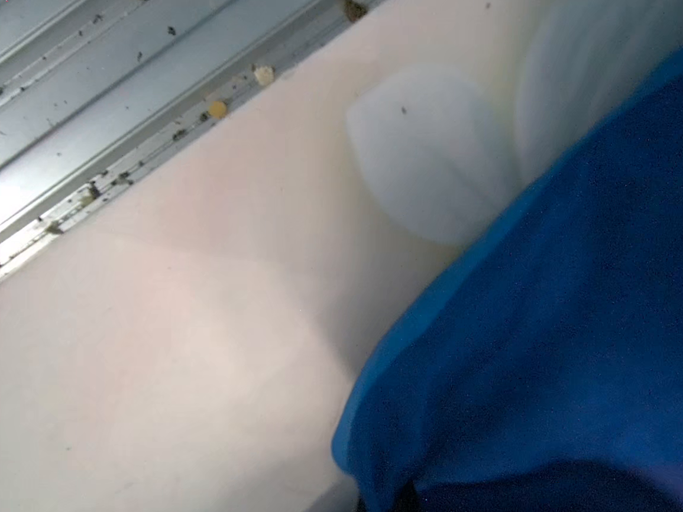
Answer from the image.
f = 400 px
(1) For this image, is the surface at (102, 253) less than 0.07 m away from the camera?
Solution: No.
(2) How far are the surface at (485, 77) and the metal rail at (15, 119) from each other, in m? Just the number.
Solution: 0.100
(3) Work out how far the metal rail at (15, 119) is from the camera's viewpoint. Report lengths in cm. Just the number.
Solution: 9.1
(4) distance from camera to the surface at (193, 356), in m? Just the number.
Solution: 0.098
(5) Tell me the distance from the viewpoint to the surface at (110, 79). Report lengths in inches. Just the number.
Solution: 3.5
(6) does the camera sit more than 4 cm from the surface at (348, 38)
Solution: Yes.
